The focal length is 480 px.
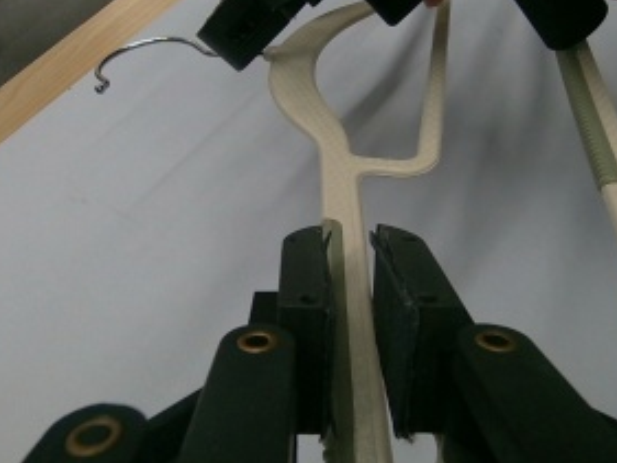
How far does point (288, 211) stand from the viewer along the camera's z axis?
0.806 feet

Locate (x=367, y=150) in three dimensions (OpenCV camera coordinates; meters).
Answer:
(0.031, -0.043, 0.256)

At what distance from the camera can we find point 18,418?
0.713 ft

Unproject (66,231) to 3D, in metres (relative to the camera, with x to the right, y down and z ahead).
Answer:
(-0.139, 0.000, 0.270)

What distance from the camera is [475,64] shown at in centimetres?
27.2

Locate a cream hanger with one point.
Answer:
(352,249)

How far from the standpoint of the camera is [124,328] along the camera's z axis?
23.1cm

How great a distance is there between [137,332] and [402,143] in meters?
0.165

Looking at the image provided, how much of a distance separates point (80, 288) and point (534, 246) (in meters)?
0.224

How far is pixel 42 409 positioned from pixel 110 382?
0.114 feet

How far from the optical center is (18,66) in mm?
1477

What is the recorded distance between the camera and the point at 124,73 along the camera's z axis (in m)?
0.332

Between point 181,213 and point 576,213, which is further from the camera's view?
point 181,213

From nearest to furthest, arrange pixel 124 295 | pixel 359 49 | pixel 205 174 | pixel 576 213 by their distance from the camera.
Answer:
pixel 576 213, pixel 124 295, pixel 205 174, pixel 359 49

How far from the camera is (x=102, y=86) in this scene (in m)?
0.326

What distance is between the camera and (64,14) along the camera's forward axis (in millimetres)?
1575

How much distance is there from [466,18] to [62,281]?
0.916 ft

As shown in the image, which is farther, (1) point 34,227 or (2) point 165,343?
(1) point 34,227
